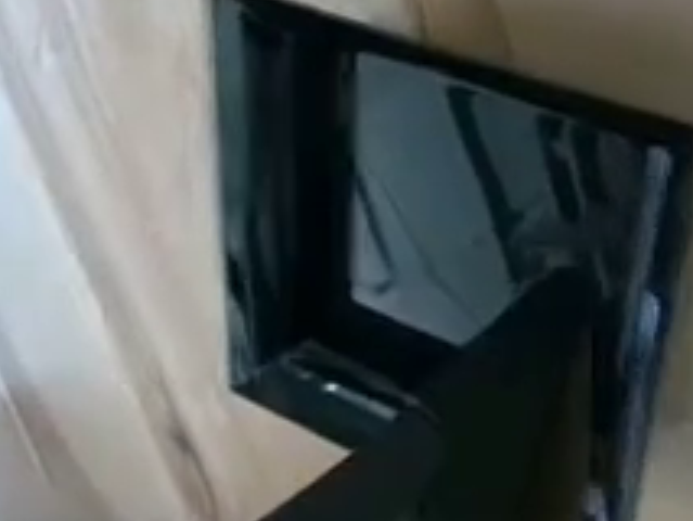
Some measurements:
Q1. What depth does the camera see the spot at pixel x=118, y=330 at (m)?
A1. Roughly 0.207 meters from the viewpoint.

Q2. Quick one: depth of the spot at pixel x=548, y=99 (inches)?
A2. Its depth is about 4.7 inches.

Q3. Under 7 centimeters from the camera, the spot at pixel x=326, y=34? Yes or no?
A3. no

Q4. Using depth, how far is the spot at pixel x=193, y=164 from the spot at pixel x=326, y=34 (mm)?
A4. Just about 48 millimeters.

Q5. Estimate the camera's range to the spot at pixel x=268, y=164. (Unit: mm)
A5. It's about 143 millimeters away.

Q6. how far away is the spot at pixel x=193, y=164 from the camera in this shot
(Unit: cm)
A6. 17.3 centimeters.

